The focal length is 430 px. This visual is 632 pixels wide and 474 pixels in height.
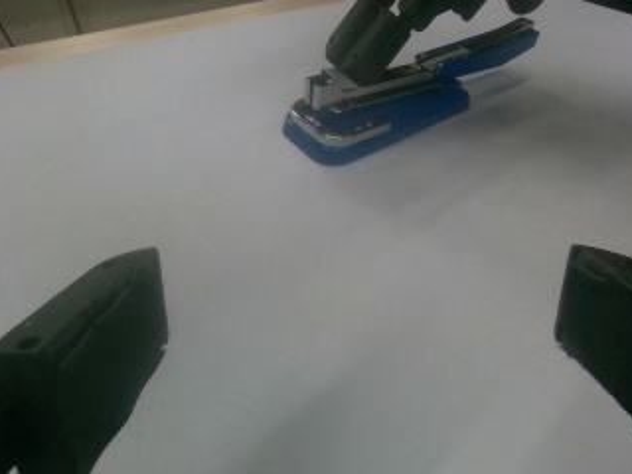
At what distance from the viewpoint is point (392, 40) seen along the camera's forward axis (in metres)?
0.24

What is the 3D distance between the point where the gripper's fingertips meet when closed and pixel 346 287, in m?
0.08

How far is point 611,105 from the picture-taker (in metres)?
0.32

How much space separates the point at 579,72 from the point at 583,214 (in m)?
0.20

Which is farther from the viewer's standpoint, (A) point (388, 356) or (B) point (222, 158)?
(B) point (222, 158)

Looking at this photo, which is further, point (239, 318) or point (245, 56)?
point (245, 56)

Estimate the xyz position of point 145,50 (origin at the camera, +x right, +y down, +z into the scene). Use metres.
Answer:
(-0.142, -0.156, 0.356)

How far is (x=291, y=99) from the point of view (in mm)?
308

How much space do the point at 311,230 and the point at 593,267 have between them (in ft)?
0.48

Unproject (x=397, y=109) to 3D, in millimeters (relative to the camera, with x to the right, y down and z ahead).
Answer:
(53, -82, 276)

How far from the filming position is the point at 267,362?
165 mm

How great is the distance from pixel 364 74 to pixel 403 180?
6.5cm

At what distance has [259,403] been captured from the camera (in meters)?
0.15

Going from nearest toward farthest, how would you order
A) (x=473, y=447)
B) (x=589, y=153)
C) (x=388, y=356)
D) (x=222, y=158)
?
1. (x=473, y=447)
2. (x=388, y=356)
3. (x=222, y=158)
4. (x=589, y=153)

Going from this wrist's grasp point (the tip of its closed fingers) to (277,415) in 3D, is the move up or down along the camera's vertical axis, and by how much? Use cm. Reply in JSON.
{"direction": "down", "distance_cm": 5.6}

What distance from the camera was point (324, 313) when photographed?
0.597ft

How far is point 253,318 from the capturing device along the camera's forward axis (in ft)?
0.59

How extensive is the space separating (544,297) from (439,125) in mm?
145

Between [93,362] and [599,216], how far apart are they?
0.26 meters

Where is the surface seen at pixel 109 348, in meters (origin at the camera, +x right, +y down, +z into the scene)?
(-0.032, 0.018, 0.067)

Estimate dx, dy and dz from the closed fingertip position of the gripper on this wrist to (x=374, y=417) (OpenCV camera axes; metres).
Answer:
(0.010, 0.057, 0.038)

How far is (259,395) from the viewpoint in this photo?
0.16 m

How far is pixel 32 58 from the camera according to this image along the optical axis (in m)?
0.39

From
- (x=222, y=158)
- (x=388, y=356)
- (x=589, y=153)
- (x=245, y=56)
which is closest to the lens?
(x=388, y=356)

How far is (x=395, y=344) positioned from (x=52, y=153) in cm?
22.5

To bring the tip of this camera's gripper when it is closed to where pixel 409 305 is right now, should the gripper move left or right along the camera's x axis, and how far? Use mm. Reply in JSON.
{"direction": "right", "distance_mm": 31}

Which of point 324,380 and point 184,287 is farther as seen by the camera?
point 184,287
